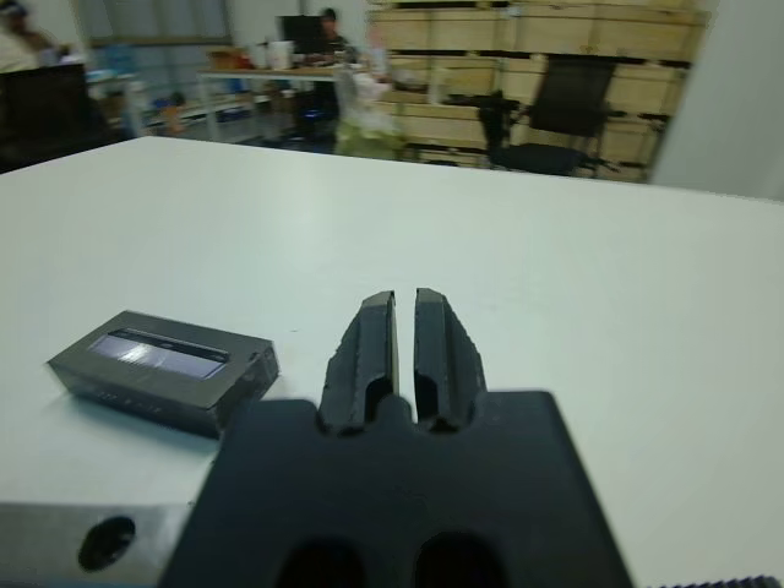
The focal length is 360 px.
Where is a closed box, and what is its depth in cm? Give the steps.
Position in the image: (165, 371)
Opposite edges: (61, 351), (264, 393)
Size in pixels = √((264 − 61)² + (393 − 351)²) = 207 px
True size ≈ 11.6 cm
Distance from the camera = focal length × true size ÷ size in pixels = 360 × 11.6 ÷ 207 = 20.2 cm
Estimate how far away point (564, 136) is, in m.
2.086
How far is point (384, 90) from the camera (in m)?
2.381
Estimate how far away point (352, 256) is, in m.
0.354
